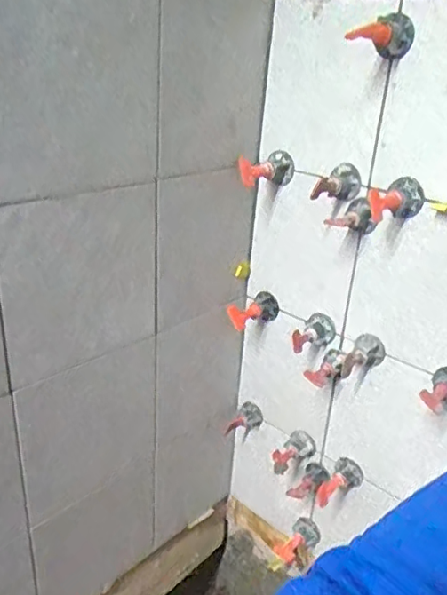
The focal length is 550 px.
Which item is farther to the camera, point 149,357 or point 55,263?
point 149,357

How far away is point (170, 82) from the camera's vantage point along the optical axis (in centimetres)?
45.1

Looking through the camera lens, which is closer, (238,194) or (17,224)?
(17,224)

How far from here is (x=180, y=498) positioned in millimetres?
644

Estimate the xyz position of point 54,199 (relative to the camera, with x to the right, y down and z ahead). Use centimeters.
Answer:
(-12.4, -7.2, 40.7)

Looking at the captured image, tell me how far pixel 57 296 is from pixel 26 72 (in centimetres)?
16.5

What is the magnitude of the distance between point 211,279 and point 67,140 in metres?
0.22

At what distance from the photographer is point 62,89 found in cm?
38.3

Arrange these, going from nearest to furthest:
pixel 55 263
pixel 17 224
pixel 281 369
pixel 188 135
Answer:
pixel 17 224
pixel 55 263
pixel 188 135
pixel 281 369

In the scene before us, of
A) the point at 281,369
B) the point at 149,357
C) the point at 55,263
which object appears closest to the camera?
the point at 55,263

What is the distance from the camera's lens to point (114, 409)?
53.1 centimetres

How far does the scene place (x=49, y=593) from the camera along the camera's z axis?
0.54 m

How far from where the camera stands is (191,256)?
538mm

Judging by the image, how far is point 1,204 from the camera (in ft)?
1.23

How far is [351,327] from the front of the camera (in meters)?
0.54

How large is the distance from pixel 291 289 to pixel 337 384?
0.11 metres

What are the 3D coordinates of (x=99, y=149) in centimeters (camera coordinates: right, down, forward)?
(-9.5, -11.3, 42.4)

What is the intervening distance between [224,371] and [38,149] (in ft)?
1.10

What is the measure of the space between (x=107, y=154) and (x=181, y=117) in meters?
0.08

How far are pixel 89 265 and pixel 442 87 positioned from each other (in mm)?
312

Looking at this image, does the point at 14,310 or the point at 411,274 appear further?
the point at 411,274

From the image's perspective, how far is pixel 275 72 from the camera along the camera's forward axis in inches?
20.92

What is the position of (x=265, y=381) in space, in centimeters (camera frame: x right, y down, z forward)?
(5.0, 10.0, 65.7)
